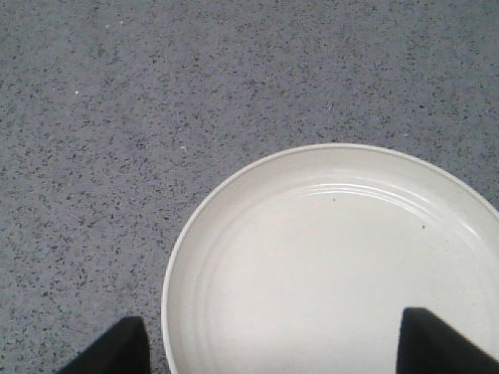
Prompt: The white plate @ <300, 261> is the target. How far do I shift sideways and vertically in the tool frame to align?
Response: 2.0 cm right / 5.7 cm down

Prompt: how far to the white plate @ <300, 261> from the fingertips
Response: 17.2 cm

